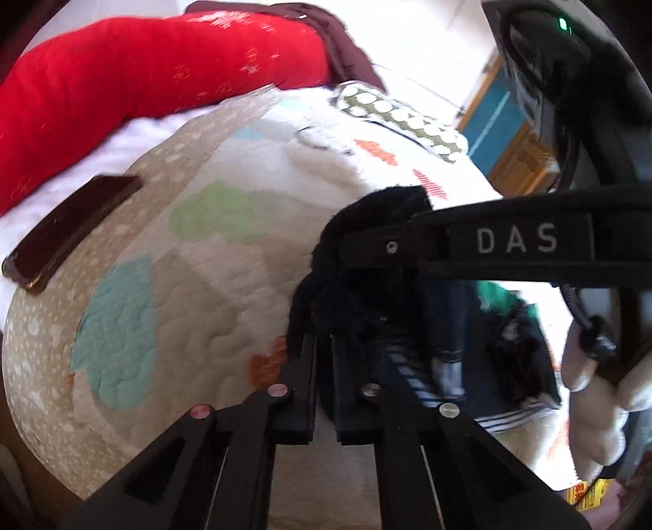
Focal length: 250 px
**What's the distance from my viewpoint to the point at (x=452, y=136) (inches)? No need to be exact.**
21

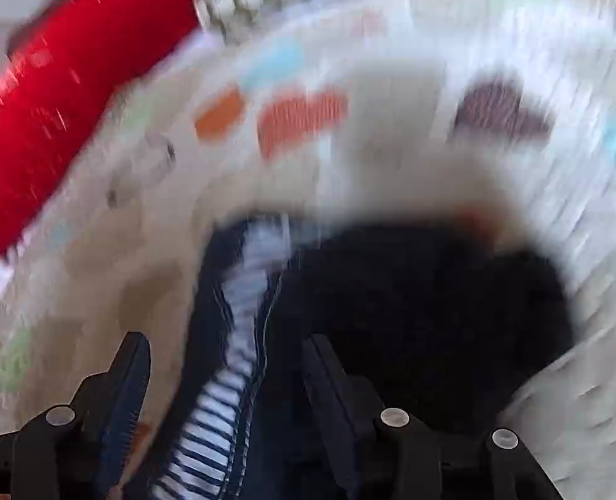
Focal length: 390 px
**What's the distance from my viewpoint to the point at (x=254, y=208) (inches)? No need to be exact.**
11

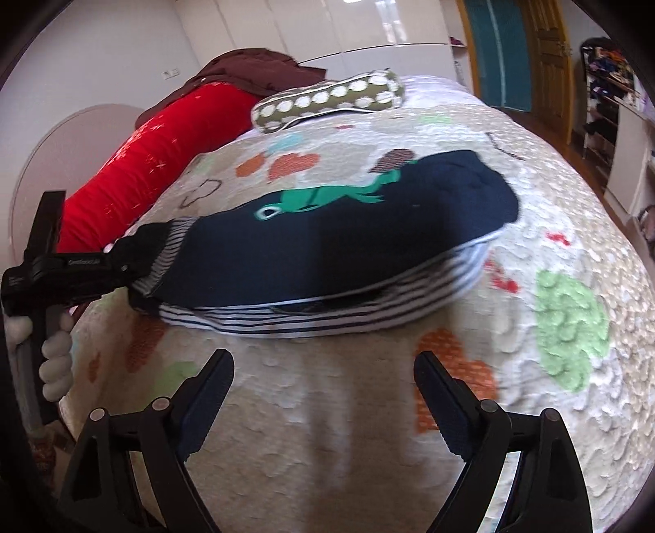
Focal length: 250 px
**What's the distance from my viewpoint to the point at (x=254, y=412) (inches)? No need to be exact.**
5

